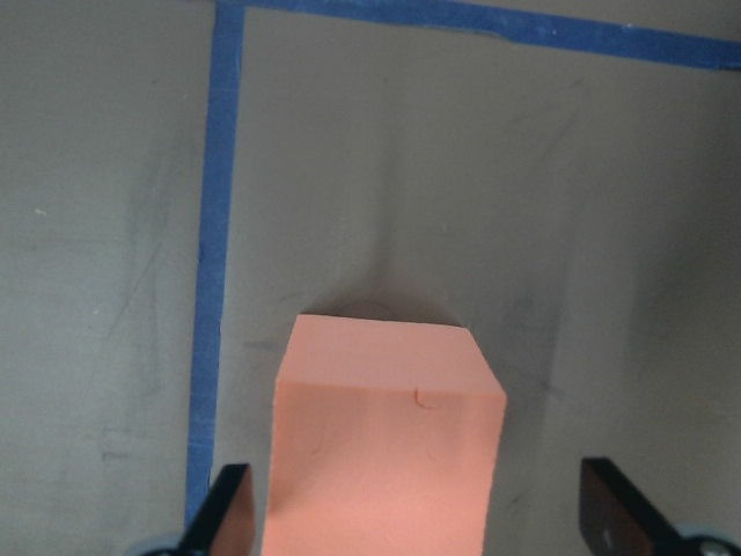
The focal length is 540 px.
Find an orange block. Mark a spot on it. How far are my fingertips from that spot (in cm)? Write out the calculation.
Where the fingertips would meet: pixel (412, 473), depth ≈ 16.0 cm
Orange block: pixel (389, 408), depth ≈ 14.1 cm
Forward = object depth − fingertip depth = 14.1 − 16.0 = -1.9 cm
Right of the fingertips ≈ -0.8 cm
Down from the fingertips ≈ -2.4 cm
Total distance = √(forward² + right² + down²) = √((-1.9)² + (-0.8)² + (-2.4)²) = 3.2 cm
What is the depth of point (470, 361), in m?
0.16
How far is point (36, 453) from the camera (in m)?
0.20
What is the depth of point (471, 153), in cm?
18.3
